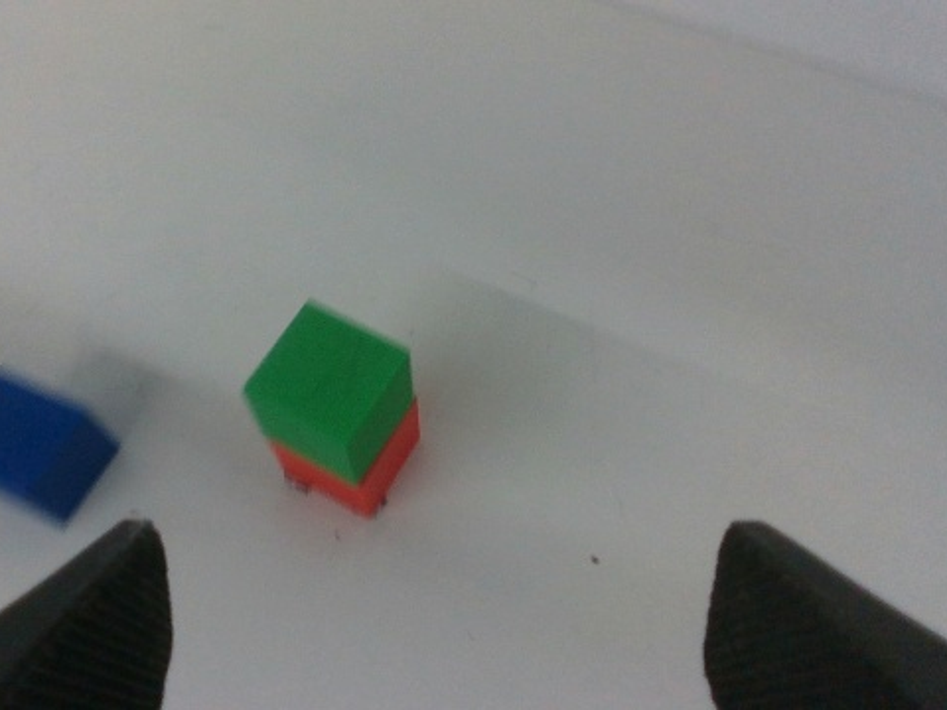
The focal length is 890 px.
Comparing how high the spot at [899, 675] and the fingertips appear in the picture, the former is lower.
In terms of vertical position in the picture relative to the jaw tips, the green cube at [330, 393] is further up.
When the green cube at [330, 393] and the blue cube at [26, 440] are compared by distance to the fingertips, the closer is the green cube.
